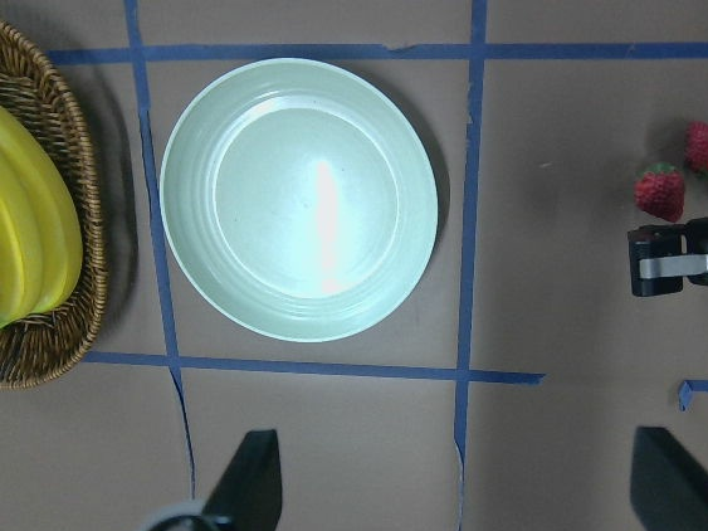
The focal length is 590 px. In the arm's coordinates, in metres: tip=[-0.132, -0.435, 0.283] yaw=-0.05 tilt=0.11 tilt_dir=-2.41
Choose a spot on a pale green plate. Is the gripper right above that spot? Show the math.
Pale green plate: pixel (299, 213)
Going straight down, the gripper lands at: (467, 242)
Gap right in the picture ~ -0.122 m
Gap up in the picture ~ 0.023 m
Picture right, in the arm's axes = (cos(yaw), sin(yaw)) = (cos(-0.05), sin(-0.05)) = (0.999, -0.050)
Picture up, in the arm's axes = (-sin(yaw), cos(yaw)) = (0.050, 0.999)
Move = gap right * picture right + gap up * picture up = -0.122 * (0.999, -0.050) + 0.023 * (0.050, 0.999) = (-0.121, 0.029) m
New position = tip + move = (-0.132, -0.435) + (-0.121, 0.029) = (-0.253, -0.406) m
Length of the move = sqrt((-0.121)**2 + 0.029**2) = 0.124 m
Lined up (within 0.02 m)? 0.124 >= 0.02, so no
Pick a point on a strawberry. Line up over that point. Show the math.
Strawberry: pixel (660, 185)
Going straight down, the gripper lands at: (467, 242)
Gap right in the picture ~ 0.124 m
Gap up in the picture ~ 0.043 m
Picture right, in the arm's axes = (cos(yaw), sin(yaw)) = (cos(-0.05), sin(-0.05)) = (0.999, -0.050)
Picture up, in the arm's axes = (-sin(yaw), cos(yaw)) = (0.050, 0.999)
Move = gap right * picture right + gap up * picture up = 0.124 * (0.999, -0.050) + 0.043 * (0.050, 0.999) = (0.126, 0.037) m
New position = tip + move = (-0.132, -0.435) + (0.126, 0.037) = (-0.006, -0.398) m
Length of the move = sqrt(0.126**2 + 0.037**2) = 0.131 m
Lined up before moving (within 0.02 m)? 0.131 >= 0.02, so no
